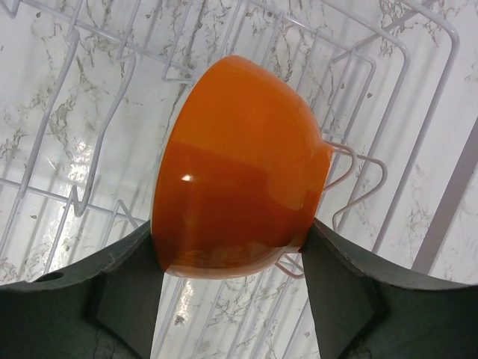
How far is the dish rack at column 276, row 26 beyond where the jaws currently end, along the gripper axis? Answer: 15 cm.
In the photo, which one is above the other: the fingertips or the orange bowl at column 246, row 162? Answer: The orange bowl at column 246, row 162.
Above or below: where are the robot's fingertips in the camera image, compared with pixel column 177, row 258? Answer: Above.
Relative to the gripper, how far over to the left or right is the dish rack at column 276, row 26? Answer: 3 cm right.
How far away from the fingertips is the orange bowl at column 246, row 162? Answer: 5 cm.
